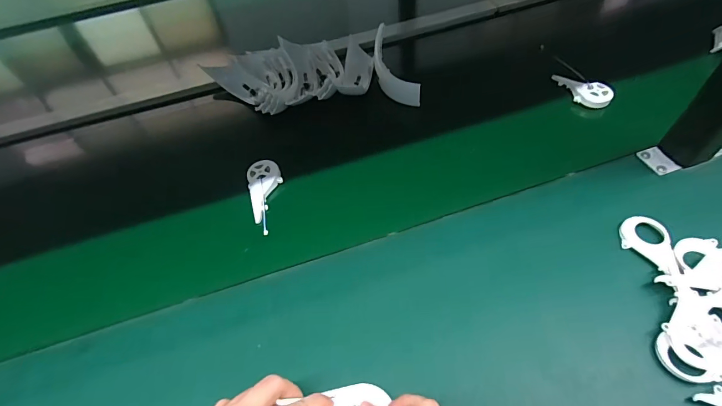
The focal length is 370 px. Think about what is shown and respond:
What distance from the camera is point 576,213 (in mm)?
433

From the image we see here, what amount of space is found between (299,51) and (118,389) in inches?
21.77

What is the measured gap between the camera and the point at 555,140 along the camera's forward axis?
1.614ft

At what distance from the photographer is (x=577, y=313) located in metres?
0.36

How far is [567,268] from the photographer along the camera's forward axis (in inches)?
15.28

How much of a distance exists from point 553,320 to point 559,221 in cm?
12.4

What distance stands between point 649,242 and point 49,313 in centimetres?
80.1

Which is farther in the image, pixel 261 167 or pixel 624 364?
pixel 261 167

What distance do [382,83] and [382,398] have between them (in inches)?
17.90

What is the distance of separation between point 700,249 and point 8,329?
0.87m

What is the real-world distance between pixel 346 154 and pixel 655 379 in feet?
1.70

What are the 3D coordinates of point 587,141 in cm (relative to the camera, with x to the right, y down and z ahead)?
(30.1, -8.2, 48.5)

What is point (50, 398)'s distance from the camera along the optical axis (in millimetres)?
355

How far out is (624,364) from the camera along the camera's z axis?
1.072 feet

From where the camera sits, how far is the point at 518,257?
402mm

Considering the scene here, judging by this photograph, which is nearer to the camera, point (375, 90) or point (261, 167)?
point (261, 167)

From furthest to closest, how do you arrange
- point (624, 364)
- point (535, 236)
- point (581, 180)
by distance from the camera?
point (581, 180) → point (535, 236) → point (624, 364)

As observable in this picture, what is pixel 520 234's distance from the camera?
419mm

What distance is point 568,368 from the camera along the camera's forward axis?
1.087 ft

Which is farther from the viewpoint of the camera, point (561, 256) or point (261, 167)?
point (261, 167)

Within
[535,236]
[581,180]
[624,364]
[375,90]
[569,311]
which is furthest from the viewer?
[375,90]

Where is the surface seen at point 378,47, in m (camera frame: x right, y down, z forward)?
(0.029, -0.257, 0.607)

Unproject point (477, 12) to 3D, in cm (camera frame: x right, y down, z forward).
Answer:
(23.7, -38.6, 74.2)
